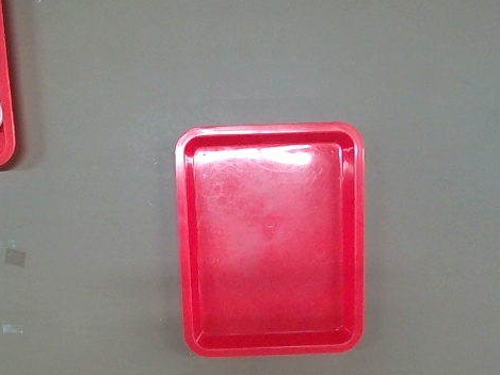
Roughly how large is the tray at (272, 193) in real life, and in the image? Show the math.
True span ≈ 32.9 cm
Opposite edges: (268, 126), (276, 354)
Span in pixels = sqrt((276 - 268)^2 + (354 - 126)^2) = 228 px
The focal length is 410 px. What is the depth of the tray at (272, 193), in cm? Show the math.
Depth = focal length * true span / span in pixels = 410 * 32.9 / 228 = 59.2 cm
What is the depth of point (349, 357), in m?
0.640
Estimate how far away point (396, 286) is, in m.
0.626
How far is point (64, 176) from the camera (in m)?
0.608
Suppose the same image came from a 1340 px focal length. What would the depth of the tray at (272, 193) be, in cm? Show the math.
Depth = focal length * true span / span in pixels = 1340 * 32.9 / 228 = 193.4 cm
